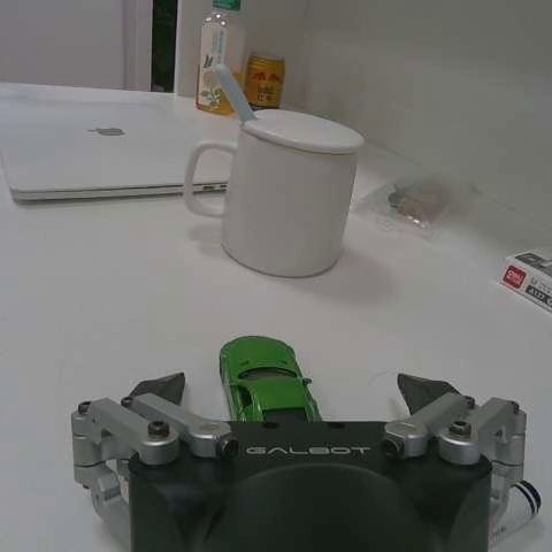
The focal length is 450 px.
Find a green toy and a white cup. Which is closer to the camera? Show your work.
Green toy: pixel (265, 382), depth: about 19.3 cm
White cup: pixel (294, 160), depth: about 27.9 cm
Depths: 19.3 < 27.9
Answer: green toy
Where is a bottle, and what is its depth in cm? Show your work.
Pixel: (223, 33)
Opposite edges: (200, 55), (243, 58)
Apparent size = sqrt((243 - 200)^2 + (58 - 55)^2) = 43 px
Real size: about 6.5 cm
Depth = focal length * real size / apparent size = 450 * 6.5 / 43 = 68.0 cm
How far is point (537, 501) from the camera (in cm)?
17.6
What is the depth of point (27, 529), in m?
0.149
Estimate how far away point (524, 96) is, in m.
0.506
